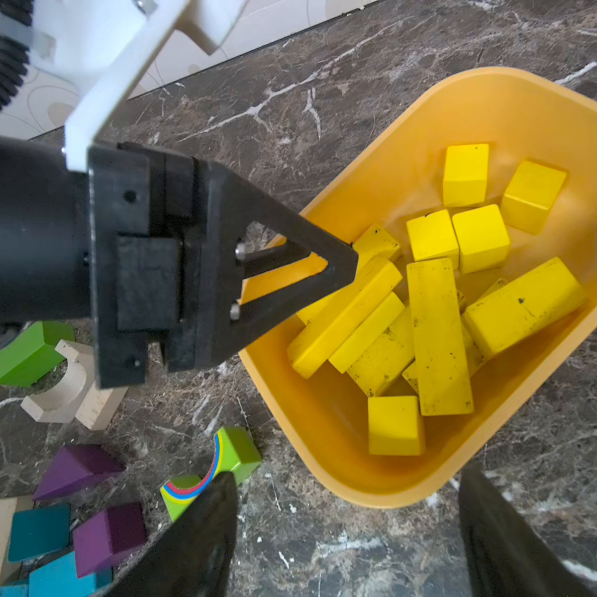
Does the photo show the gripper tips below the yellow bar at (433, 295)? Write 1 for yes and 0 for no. 1
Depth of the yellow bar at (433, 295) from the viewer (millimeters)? about 214 mm
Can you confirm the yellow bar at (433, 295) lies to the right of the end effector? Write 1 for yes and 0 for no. 1
